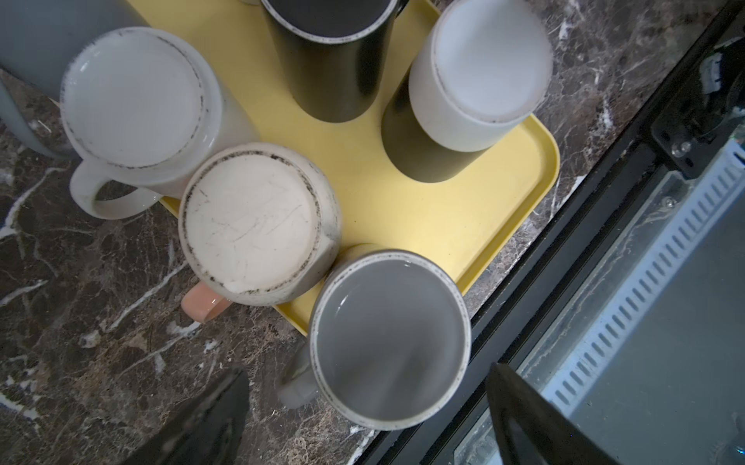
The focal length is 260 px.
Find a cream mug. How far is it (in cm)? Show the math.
Location: (151, 113)
Edge pixels: (82, 158), (209, 66)
Apparent span = √((209 − 82)² + (158 − 66)²) = 157 px
Physical span ≈ 8.1 cm
Distance from the camera = focal length × physical span / apparent span = 260 × 8.1 / 157 = 13.4 cm
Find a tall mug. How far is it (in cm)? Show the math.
Location: (474, 84)
Edge pixels: (415, 58), (521, 121)
Apparent span = √((521 − 415)² + (121 − 58)²) = 123 px
Physical span ≈ 6.7 cm
Distance from the camera = focal length × physical span / apparent span = 260 × 6.7 / 123 = 14.2 cm
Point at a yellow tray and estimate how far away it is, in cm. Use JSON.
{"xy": [454, 220], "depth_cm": 23.8}
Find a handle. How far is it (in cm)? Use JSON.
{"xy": [89, 179], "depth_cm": 14.6}
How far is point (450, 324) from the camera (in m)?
0.121
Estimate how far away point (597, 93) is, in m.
0.257
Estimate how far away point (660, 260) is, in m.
0.258
